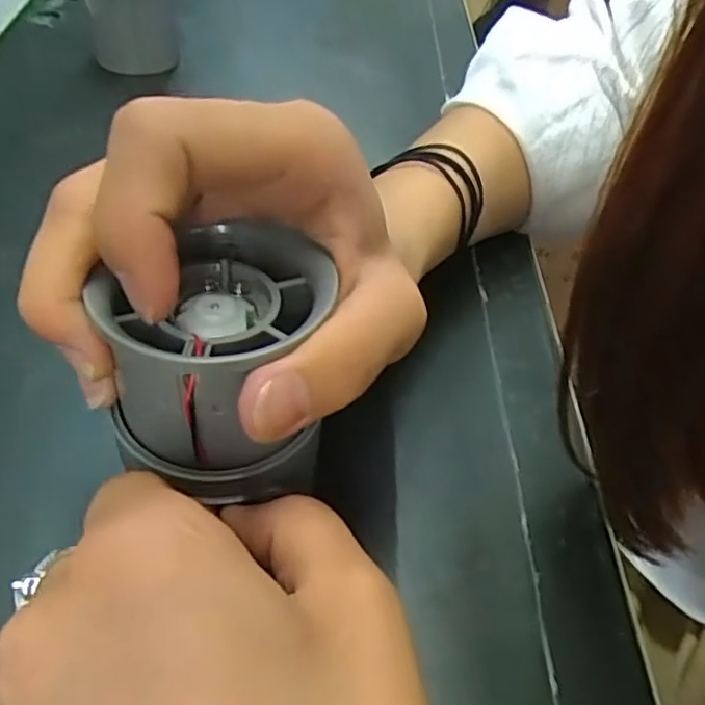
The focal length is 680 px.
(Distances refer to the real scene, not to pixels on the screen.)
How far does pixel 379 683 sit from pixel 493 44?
28.4 cm

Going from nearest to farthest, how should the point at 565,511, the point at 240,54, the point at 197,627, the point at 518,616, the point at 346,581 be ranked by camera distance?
the point at 197,627
the point at 346,581
the point at 518,616
the point at 565,511
the point at 240,54

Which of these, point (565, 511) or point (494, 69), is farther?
point (494, 69)

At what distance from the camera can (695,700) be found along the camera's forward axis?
0.295m

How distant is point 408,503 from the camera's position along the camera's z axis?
21.6cm

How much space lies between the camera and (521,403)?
0.823 ft

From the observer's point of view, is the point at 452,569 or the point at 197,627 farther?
the point at 452,569

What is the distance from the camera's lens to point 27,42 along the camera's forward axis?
0.379 metres

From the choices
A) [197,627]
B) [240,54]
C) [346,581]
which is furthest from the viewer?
[240,54]

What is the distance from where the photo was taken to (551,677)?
0.614 ft

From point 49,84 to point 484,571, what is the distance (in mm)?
317

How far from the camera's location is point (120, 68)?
0.382m

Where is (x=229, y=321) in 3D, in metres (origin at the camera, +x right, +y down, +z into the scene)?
(-0.029, -0.007, 0.159)

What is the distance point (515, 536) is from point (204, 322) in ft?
0.398

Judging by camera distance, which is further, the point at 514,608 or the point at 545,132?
the point at 545,132

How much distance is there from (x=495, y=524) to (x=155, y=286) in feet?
0.453

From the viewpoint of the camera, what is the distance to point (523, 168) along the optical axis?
0.275m

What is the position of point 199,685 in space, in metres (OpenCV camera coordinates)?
(-0.023, 0.049, 0.101)

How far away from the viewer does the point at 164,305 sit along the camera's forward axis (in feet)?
0.431

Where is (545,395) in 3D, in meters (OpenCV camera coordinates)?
(0.071, 0.016, 0.253)

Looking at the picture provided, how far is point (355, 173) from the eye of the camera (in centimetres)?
15.3

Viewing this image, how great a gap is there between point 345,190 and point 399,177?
0.098m

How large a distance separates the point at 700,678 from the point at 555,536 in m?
0.142
